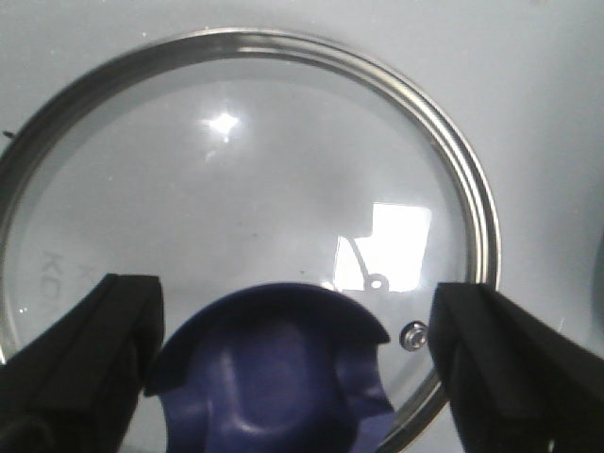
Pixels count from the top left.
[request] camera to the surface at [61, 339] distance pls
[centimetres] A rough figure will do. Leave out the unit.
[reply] 8
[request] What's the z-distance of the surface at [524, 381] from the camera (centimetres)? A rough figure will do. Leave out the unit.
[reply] 8
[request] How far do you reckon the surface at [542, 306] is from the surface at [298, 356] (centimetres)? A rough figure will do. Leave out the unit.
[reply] 12
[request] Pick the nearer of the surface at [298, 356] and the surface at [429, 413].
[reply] surface at [298, 356]
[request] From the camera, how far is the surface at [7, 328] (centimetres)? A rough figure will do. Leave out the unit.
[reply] 15
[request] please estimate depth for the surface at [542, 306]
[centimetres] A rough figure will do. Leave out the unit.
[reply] 19
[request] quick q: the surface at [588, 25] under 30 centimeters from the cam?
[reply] yes
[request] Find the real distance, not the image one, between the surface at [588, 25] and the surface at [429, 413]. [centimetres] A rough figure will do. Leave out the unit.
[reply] 15
